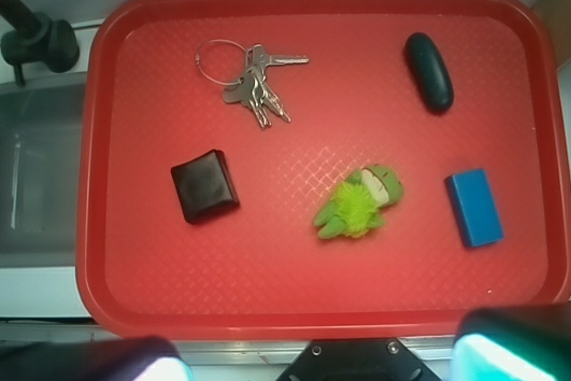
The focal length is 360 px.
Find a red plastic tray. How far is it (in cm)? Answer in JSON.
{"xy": [323, 284], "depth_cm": 28.6}
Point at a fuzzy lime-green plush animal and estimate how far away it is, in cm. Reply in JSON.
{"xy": [359, 202], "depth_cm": 26.1}
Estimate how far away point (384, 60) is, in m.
0.305
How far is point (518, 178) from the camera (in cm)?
29.9
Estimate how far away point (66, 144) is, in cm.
29.4
